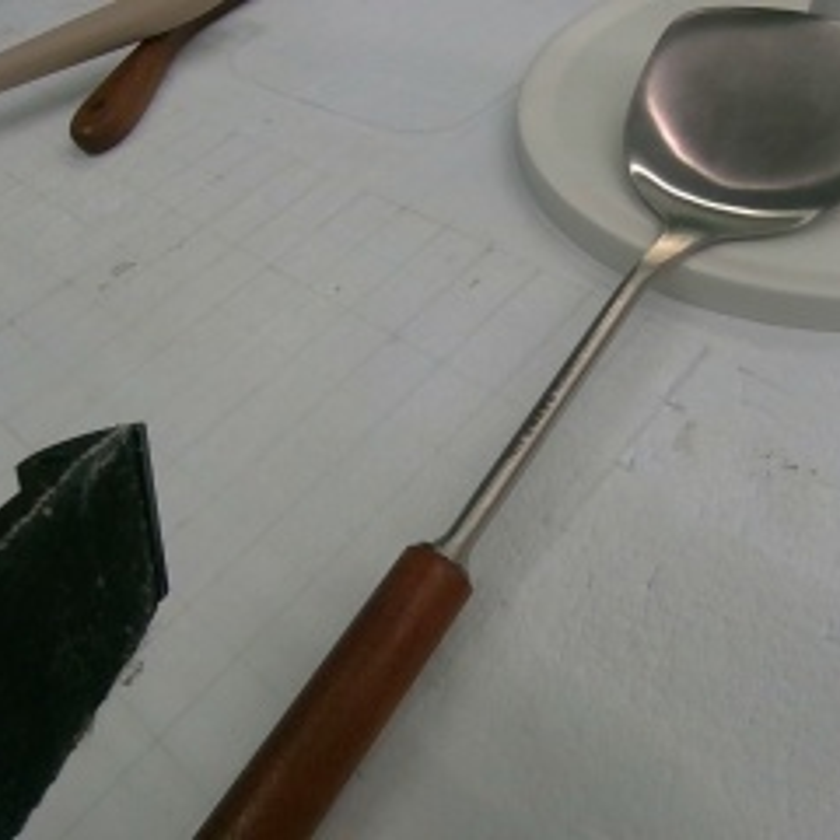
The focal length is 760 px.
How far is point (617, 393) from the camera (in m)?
0.208
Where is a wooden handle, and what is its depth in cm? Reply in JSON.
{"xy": [295, 775], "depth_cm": 14.0}
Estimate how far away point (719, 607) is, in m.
0.168
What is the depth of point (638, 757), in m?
0.152
